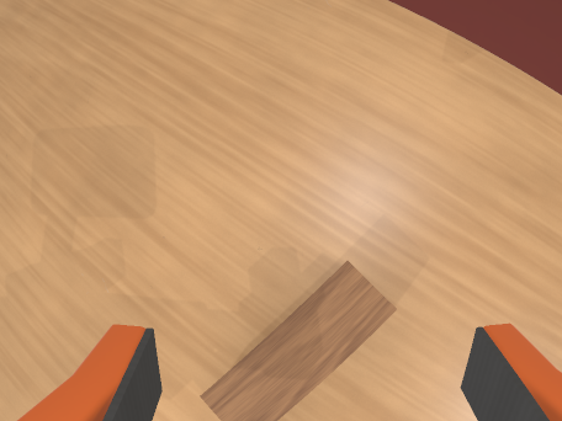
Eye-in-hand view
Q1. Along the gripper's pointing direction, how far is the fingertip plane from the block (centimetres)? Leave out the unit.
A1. 9.2

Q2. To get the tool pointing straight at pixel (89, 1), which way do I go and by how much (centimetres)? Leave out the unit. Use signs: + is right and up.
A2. [-16.9, 13.1]

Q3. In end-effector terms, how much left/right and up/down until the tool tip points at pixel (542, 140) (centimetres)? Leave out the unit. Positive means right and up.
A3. [15.4, 3.0]

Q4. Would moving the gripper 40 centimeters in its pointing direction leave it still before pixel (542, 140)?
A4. No.

